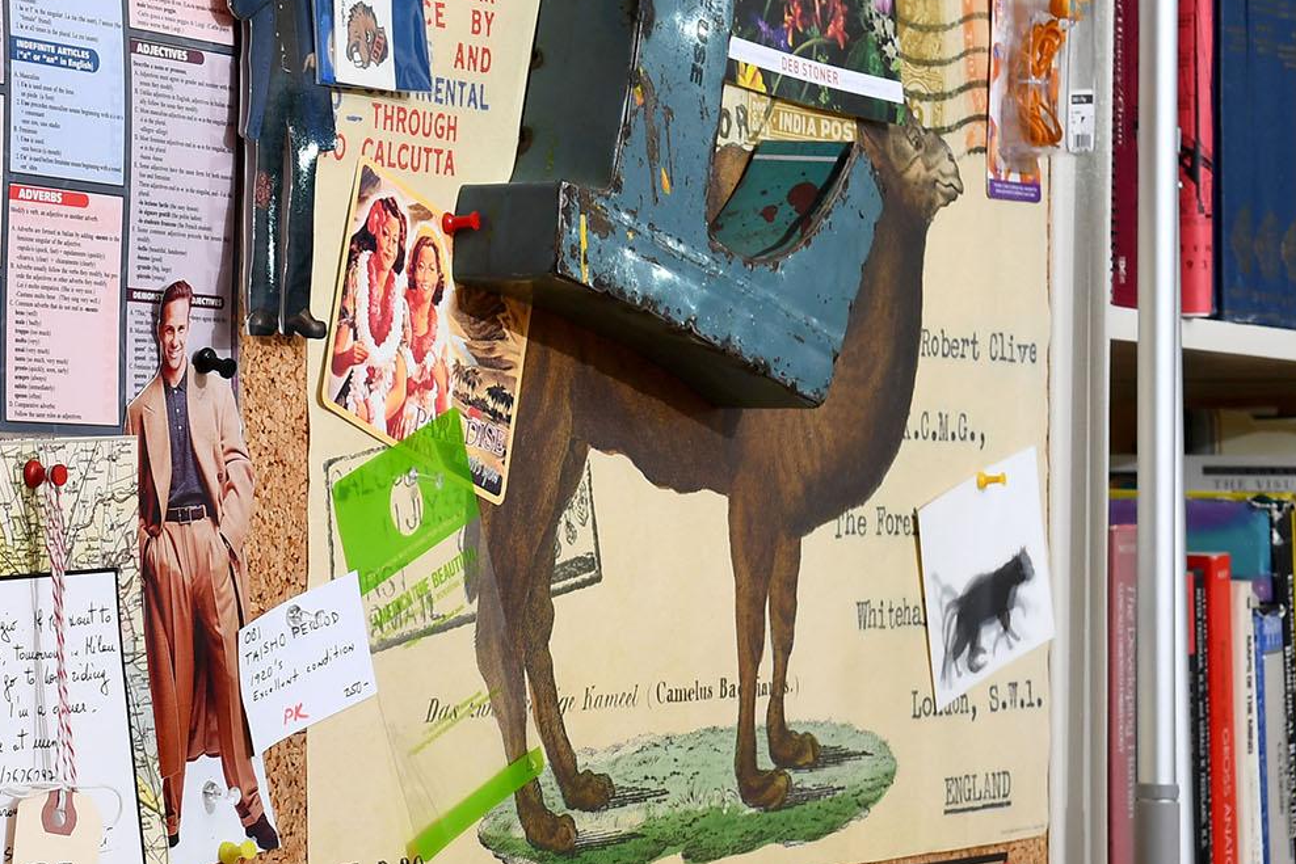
The photo of man in suit — real length?
1) 12 centimeters
2) 27 centimeters
3) 18 centimeters
3
Give me the range from the camera to the manila tag with string.
1) 26 centimeters
2) 56 centimeters
3) 267 centimeters
4) 122 centimeters
4
How long would a straight line from the photo of man in suit at (194, 565) to the red book at (1196, 66) be?
1) 53 centimeters
2) 36 centimeters
3) 76 centimeters
3
